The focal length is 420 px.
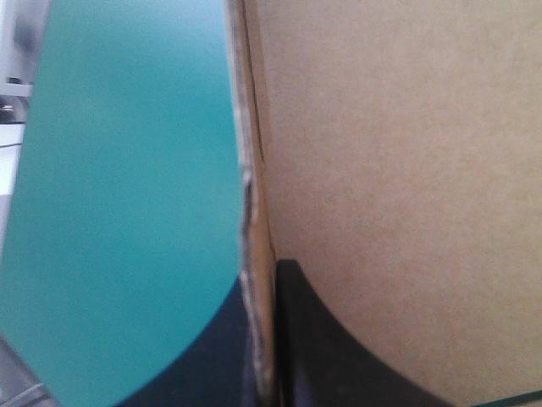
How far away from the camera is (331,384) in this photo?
0.206ft

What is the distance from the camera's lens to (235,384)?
0.06 m

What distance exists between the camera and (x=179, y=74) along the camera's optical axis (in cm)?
28.8

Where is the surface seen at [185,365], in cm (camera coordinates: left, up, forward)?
(1.4, -3.0, 7.0)

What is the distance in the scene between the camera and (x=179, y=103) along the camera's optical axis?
11.48 inches

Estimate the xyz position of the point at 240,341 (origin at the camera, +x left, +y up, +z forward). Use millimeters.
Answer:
(5, -29, 77)

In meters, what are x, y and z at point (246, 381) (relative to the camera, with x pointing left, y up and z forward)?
(0.003, -0.030, 0.064)

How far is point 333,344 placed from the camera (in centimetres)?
7.6

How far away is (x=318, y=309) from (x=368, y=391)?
0.095 feet

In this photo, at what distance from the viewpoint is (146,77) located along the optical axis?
0.990 feet

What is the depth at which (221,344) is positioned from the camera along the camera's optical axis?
0.251 ft

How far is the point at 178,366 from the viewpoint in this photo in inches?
2.75

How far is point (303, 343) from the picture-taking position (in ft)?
0.25
